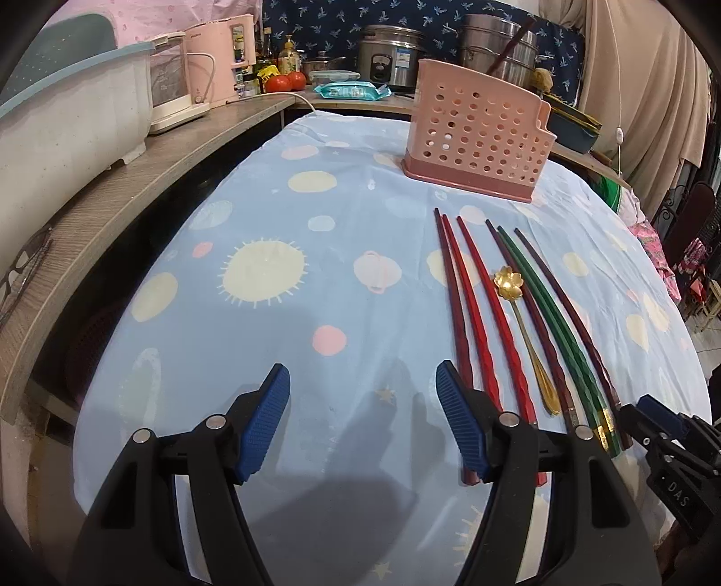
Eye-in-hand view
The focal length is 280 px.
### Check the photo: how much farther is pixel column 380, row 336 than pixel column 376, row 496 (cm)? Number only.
6.0

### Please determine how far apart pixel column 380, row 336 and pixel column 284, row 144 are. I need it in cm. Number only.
33.9

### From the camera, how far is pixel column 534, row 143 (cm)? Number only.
25.3

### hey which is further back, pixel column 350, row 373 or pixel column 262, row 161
pixel column 262, row 161

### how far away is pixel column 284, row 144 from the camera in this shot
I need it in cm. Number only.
36.0

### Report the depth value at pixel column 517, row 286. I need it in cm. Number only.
19.2

